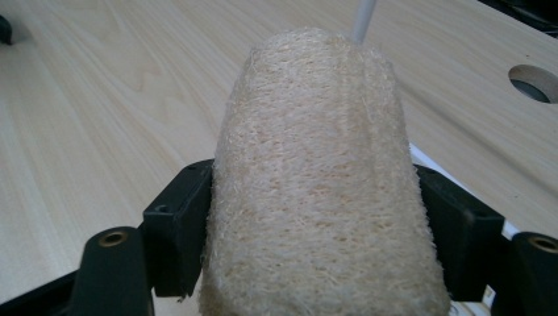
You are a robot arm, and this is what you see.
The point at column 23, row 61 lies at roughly 24.5 cm from the camera.
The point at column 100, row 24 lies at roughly 27.4 cm from the camera.
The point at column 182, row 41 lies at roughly 26.4 cm from the camera.
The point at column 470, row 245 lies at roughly 6.3 cm from the camera.
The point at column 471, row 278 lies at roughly 6.5 cm from the camera.
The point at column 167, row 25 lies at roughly 27.6 cm from the camera.
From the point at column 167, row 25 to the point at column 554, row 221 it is 34.6 cm.
